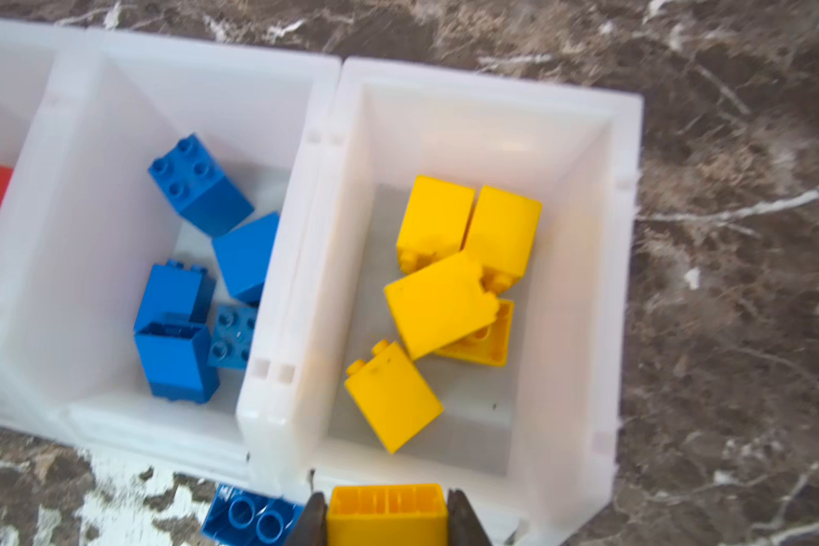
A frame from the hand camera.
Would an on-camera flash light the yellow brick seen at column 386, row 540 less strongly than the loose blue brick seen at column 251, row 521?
No
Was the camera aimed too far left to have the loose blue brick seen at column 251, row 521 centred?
No
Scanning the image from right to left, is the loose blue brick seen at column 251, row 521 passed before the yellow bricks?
No
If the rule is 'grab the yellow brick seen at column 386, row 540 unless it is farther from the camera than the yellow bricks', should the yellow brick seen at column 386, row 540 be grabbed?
Yes
